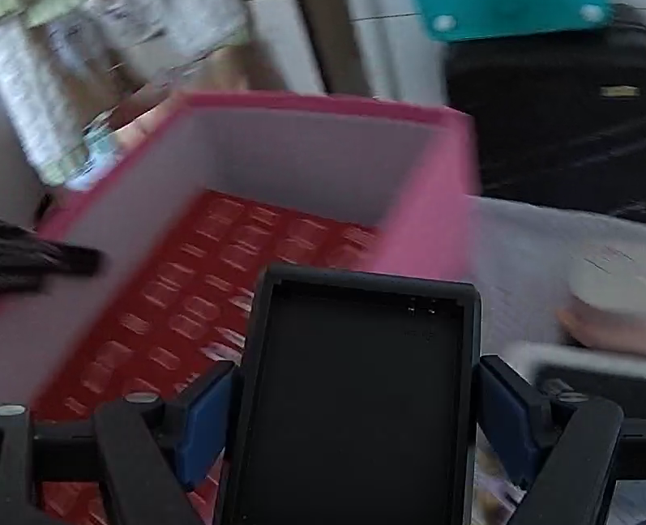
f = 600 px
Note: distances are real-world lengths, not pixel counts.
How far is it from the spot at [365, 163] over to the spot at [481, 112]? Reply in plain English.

The 3D distance between the spot at [365, 163] and the spot at [481, 112] comes to 61.9 cm.

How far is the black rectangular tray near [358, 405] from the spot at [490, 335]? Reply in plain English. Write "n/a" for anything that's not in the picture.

Straight-line distance, the black rectangular tray near [358, 405] to the spot at [490, 335]: 23.1 cm.

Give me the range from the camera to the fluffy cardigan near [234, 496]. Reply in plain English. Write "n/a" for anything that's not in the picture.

n/a

